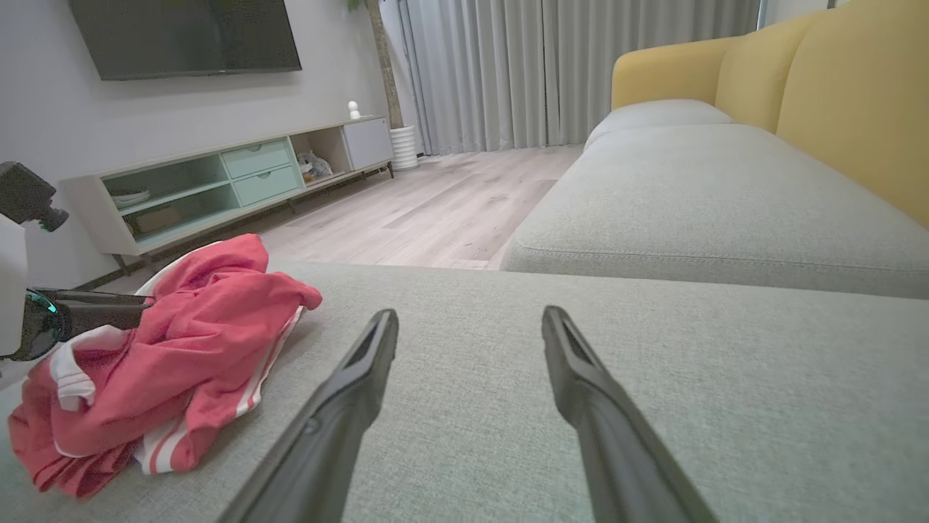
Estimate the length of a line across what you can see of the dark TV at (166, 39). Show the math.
True size ≈ 112.1 cm
Edge pixels: (84, 39), (292, 39)
Apparent size = 292 - 84 = 208 px
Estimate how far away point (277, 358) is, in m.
0.285
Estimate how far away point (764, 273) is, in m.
0.407
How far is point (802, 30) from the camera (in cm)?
101.7
